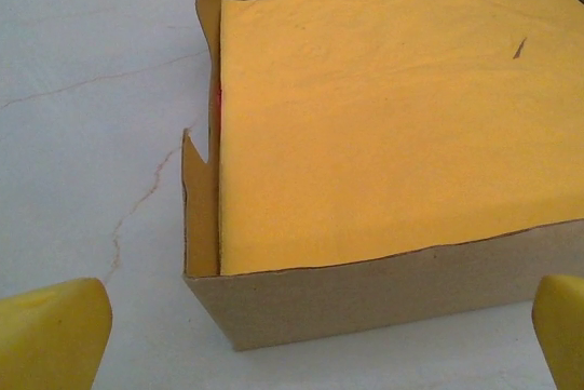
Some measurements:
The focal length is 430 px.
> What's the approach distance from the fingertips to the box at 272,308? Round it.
about 2cm
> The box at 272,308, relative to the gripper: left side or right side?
left
